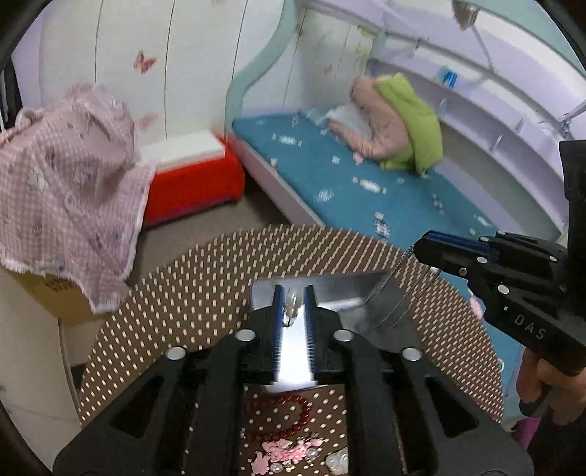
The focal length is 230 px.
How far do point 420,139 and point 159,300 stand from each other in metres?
1.324

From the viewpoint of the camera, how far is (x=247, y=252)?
28.1 cm

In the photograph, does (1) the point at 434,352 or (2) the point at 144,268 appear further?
(2) the point at 144,268

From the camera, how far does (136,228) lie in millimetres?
800

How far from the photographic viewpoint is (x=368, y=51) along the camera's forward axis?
1291 millimetres

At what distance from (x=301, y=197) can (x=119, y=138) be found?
816mm

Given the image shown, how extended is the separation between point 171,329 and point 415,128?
1321 mm

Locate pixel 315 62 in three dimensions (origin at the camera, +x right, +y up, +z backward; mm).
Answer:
(155, 1197, -1206)

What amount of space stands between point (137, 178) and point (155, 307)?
904 mm

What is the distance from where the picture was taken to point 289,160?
1.001 meters

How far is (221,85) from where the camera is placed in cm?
103.9

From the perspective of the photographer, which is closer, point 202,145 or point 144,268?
point 144,268

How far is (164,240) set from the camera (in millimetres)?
1062

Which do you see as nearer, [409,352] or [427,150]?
[409,352]

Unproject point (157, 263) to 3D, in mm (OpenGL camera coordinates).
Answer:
(-674, -138, -968)

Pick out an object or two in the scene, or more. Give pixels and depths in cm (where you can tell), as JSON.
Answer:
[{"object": "red bead bracelet", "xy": [289, 409]}, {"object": "small pearl earring", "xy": [292, 305]}, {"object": "silver open box", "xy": [329, 293], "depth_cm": 22.6}, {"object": "round brown dotted table", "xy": [182, 293], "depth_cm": 22.4}, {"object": "chain", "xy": [390, 276]}]

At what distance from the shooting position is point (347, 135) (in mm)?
1222

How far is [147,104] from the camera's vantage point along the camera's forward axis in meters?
0.855
